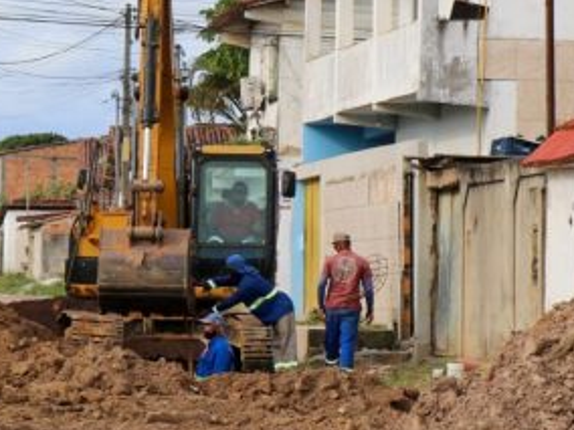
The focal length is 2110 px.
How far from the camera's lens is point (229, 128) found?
58.9 metres

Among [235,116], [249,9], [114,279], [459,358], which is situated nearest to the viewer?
[114,279]

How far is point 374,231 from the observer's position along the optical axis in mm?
34897

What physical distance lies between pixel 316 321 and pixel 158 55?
14058mm

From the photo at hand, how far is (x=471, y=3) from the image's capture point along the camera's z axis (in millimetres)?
35177

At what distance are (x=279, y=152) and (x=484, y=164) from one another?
61.3 ft

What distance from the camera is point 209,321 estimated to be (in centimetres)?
2307

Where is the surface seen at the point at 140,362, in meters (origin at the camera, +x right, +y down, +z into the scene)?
(-1.47, 1.48, 21.15)

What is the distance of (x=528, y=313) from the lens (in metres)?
26.8

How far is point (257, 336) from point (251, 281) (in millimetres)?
674

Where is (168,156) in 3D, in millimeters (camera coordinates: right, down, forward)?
(-1392, -690, 24834)

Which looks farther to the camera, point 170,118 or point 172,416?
point 170,118

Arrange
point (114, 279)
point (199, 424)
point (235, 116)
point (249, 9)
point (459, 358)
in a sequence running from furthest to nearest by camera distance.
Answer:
1. point (235, 116)
2. point (249, 9)
3. point (459, 358)
4. point (114, 279)
5. point (199, 424)

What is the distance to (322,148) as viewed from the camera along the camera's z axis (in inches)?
1691

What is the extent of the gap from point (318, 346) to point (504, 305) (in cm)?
368

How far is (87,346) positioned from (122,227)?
120 inches

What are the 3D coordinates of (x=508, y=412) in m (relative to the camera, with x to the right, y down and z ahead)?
(1.38, 1.24, 13.22)

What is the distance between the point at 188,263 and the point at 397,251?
10.3 meters

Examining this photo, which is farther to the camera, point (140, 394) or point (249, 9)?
point (249, 9)

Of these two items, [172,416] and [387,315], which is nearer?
[172,416]

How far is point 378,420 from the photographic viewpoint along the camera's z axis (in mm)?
19163

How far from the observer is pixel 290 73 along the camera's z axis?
48.4m

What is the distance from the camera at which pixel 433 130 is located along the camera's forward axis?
123ft
